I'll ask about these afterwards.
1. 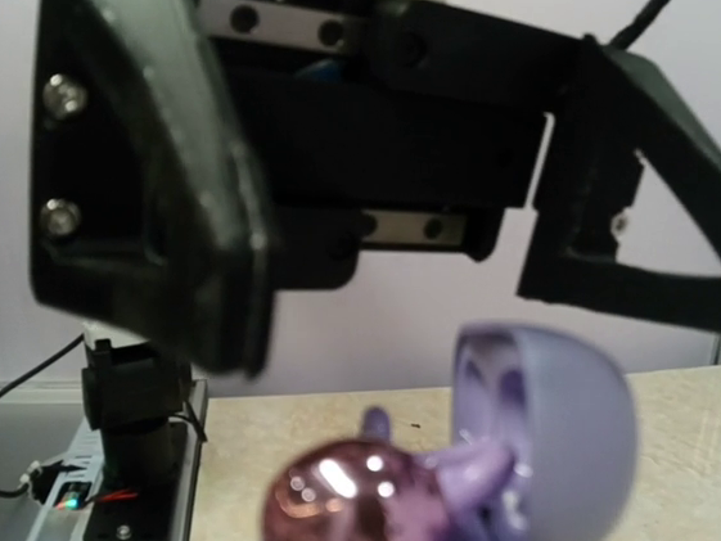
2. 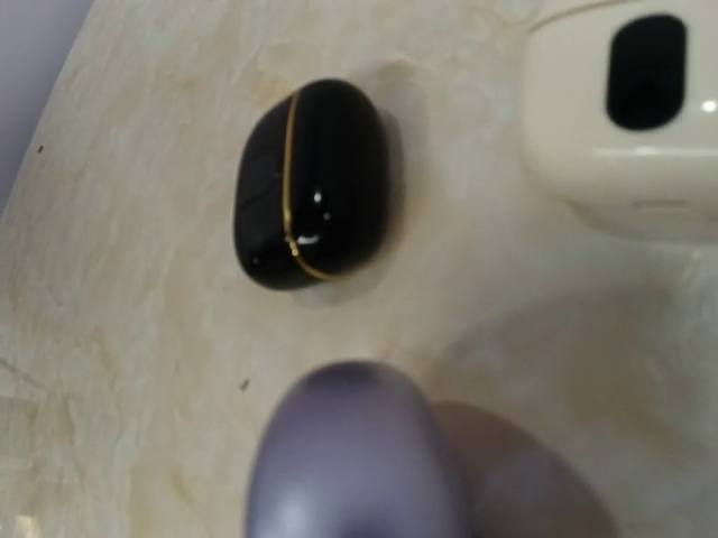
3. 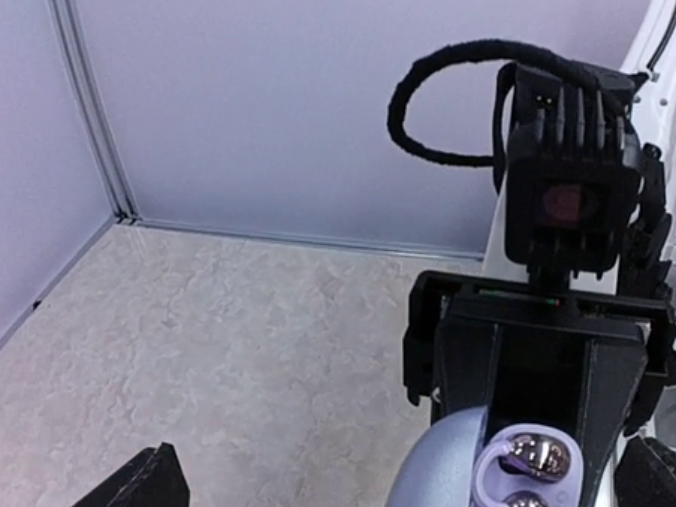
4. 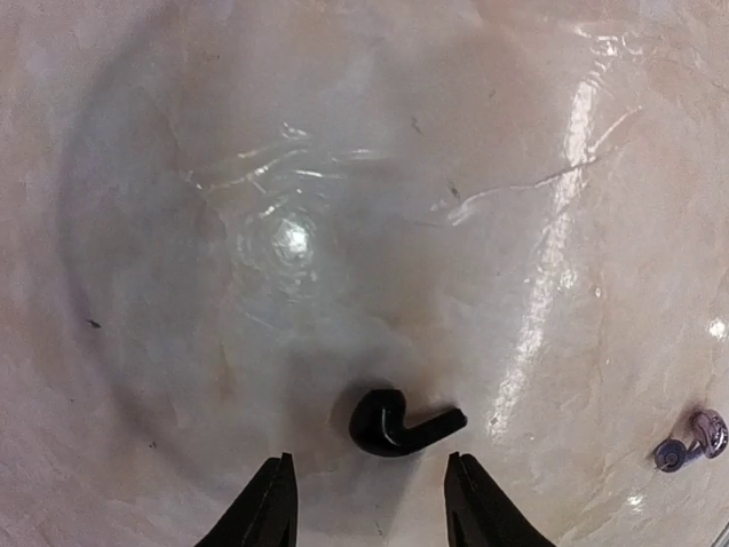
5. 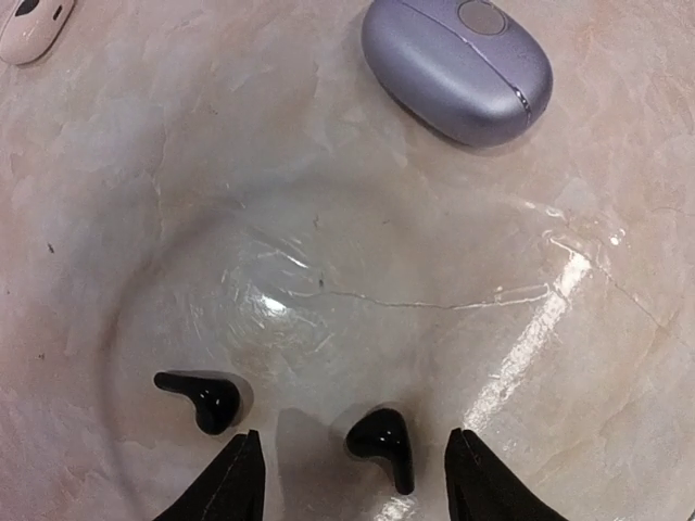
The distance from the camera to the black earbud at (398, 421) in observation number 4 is eleven centimetres.
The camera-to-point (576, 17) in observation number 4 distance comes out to eight centimetres.
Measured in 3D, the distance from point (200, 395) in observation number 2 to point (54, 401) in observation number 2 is sixteen centimetres.
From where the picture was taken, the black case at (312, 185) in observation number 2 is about thirteen centimetres away.
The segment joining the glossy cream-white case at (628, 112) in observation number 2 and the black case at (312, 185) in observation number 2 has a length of seven centimetres.
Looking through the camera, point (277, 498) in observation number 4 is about eight centimetres away.
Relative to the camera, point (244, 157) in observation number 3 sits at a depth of seventy-seven centimetres.
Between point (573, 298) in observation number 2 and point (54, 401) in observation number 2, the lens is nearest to point (573, 298) in observation number 2.
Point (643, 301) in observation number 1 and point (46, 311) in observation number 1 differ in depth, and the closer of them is point (643, 301) in observation number 1.
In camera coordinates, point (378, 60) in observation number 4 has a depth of nine centimetres.
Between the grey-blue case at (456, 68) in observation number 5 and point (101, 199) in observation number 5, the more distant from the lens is point (101, 199) in observation number 5.
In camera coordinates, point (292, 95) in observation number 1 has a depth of thirteen centimetres.
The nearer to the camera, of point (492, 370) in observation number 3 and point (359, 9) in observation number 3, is point (492, 370) in observation number 3.
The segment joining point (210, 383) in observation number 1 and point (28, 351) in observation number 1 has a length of twenty-three centimetres.
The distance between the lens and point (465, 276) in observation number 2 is twelve centimetres.
